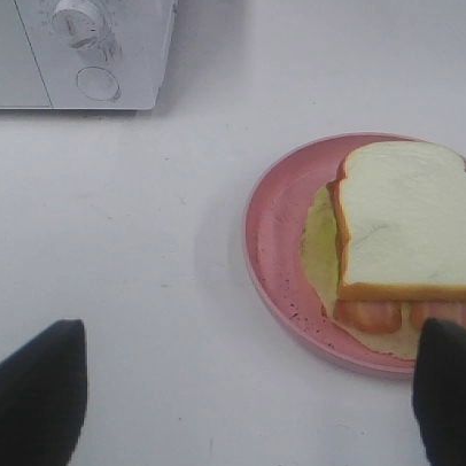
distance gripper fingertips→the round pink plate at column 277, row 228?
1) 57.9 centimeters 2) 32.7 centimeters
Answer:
2
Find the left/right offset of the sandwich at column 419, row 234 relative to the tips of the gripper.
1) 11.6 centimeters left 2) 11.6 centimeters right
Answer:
2
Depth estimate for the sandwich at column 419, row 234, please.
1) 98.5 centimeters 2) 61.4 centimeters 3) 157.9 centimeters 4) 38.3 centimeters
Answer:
4
